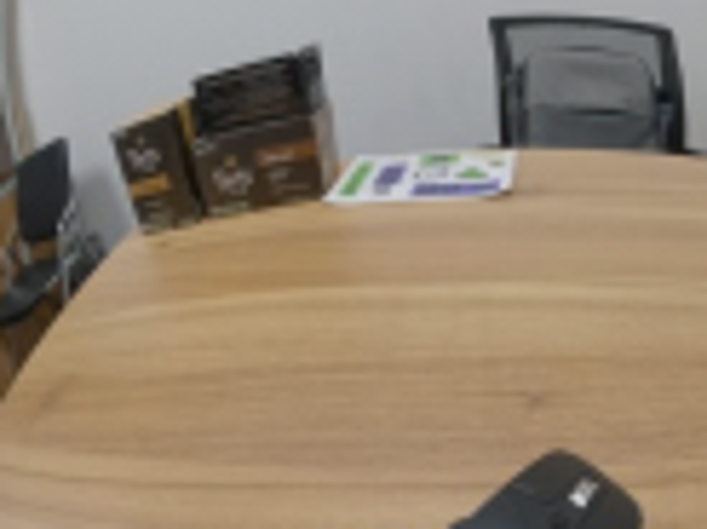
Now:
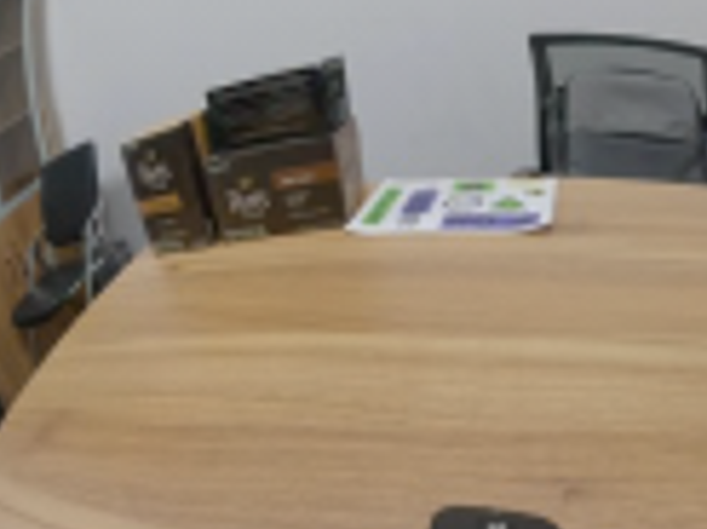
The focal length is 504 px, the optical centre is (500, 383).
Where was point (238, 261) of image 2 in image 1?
[224, 234]
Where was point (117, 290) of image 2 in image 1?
[110, 268]
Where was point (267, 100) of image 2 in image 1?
[246, 87]
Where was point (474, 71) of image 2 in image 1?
[436, 54]
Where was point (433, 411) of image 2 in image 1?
[413, 344]
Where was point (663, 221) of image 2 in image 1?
[614, 184]
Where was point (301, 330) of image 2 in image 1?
[290, 287]
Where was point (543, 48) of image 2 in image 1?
[502, 30]
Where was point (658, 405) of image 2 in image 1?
[608, 333]
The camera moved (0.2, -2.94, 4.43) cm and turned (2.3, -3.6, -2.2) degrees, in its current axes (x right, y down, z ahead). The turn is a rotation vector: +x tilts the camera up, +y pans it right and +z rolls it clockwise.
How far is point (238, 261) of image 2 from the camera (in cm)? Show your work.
Same point in image 1: (224, 234)
Lens distortion: too large to triangulate
Estimated depth ≈ 43.8 cm
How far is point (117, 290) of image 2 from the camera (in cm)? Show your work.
Same point in image 1: (110, 268)
Lens distortion: too large to triangulate
Estimated depth ≈ 42.5 cm
